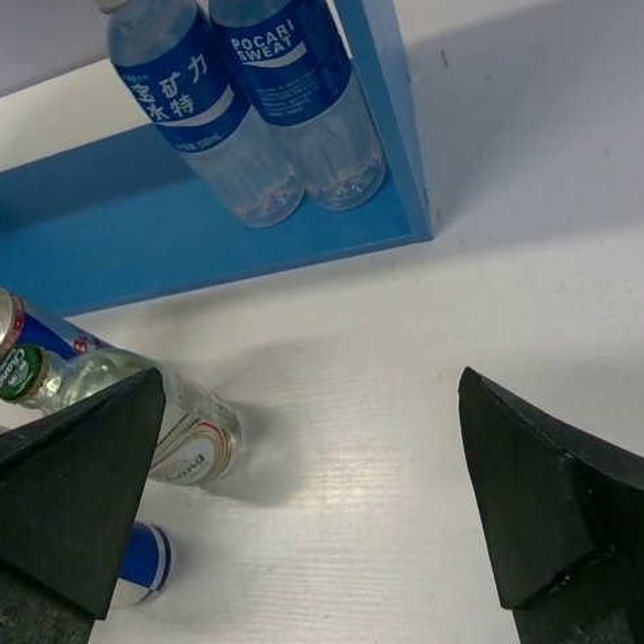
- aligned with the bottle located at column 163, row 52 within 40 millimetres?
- no
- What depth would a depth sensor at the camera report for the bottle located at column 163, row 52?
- 283 millimetres
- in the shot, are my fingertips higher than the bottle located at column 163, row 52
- no
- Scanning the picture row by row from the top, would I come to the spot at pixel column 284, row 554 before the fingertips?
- no
